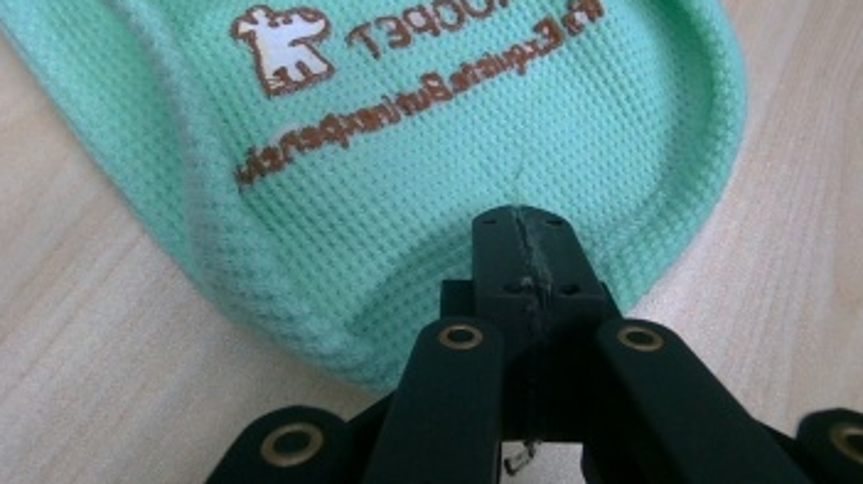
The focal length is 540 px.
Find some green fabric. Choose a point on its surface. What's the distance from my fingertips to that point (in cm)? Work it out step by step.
Where the fingertips would meet: at (515, 254), depth ≈ 11.4 cm
Green fabric: at (308, 207), depth ≈ 9.2 cm
Forward = object depth − fingertip depth = 9.2 − 11.4 = -2.2 cm
Right of the fingertips ≈ -3.7 cm
Down from the fingertips ≈ -0.9 cm
Straight-line distance = √(forward² + right² + down²) = √((-2.2)² + (-3.7)² + (-0.9)²) = 4.4 cm
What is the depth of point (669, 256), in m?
0.103
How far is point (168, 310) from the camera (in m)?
0.101
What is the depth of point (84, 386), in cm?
9.4
